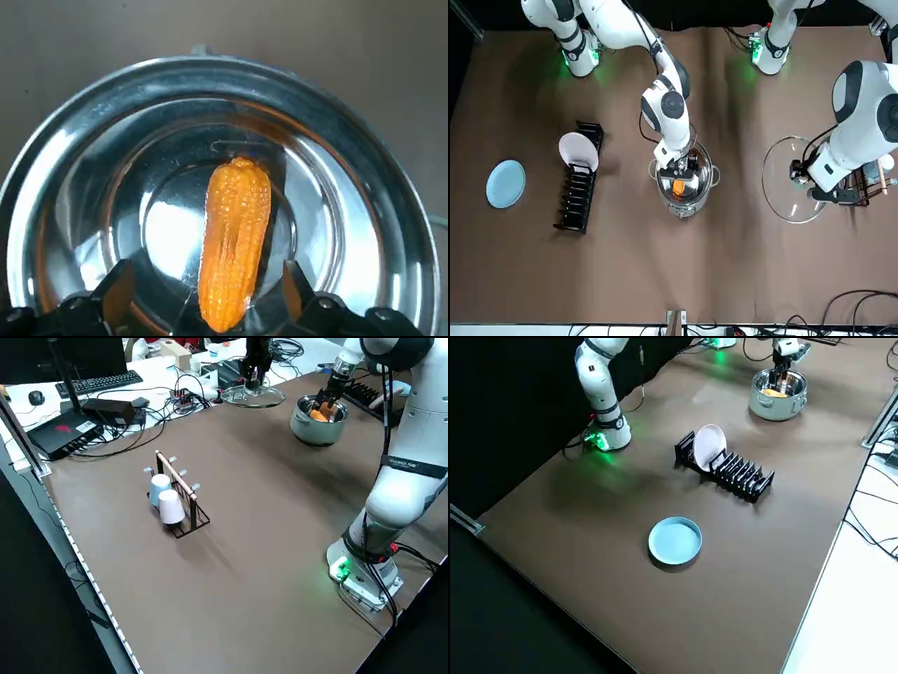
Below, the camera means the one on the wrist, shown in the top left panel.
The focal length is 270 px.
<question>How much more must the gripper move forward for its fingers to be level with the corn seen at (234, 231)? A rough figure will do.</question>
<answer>3 cm</answer>
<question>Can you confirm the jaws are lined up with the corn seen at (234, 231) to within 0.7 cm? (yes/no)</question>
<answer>No</answer>
